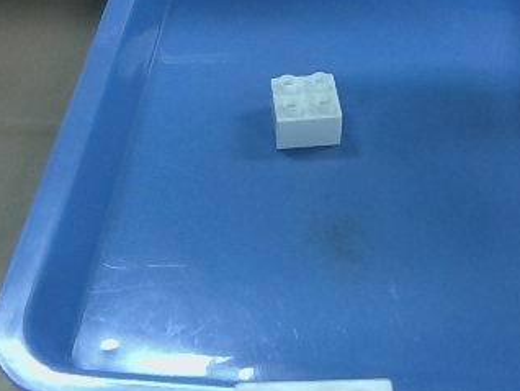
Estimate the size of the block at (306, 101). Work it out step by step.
Physical size ≈ 3.6 cm
Endpoints: (304, 77), (310, 147)
Apparent size = √((310 - 304)² + (147 - 77)²) = 70 px
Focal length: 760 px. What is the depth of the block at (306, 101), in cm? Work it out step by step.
Distance = focal length · physical size / apparent size = 760 · 3.6 / 70 = 39.1 cm
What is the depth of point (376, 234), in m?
0.341
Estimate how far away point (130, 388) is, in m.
0.259
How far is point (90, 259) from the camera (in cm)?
33.3
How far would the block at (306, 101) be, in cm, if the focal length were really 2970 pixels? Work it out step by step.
Distance = focal length · physical size / apparent size = 2970 · 3.6 / 70 = 152.7 cm
